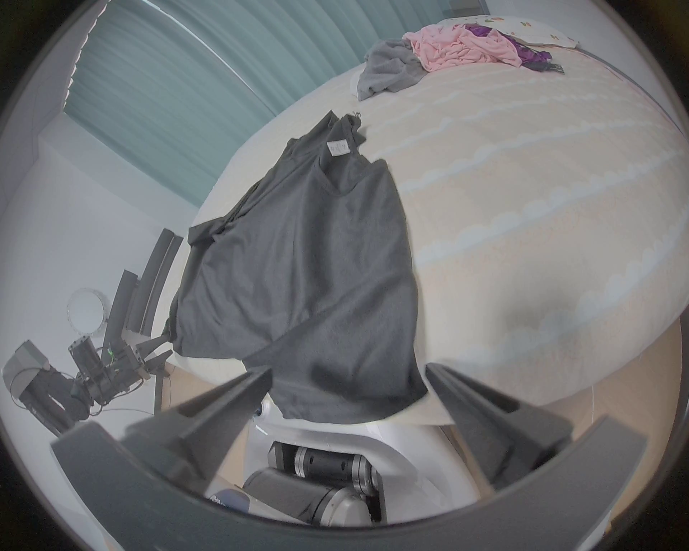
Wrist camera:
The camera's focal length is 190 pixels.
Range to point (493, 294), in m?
Roughly 0.095 meters.
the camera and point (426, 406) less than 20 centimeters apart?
Yes
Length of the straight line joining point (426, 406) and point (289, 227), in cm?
~22.5 centimeters
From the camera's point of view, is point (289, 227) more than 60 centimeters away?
No
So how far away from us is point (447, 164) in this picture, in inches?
Looks like 5.8 inches.
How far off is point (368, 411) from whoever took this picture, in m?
0.109 meters or so.
